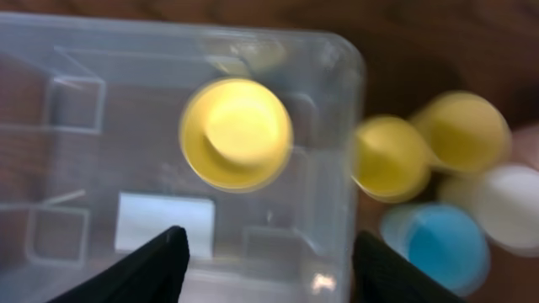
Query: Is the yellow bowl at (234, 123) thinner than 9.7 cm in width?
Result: no
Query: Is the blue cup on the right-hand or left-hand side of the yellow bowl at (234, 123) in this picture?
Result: right
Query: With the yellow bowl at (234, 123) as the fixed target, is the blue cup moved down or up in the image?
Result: up
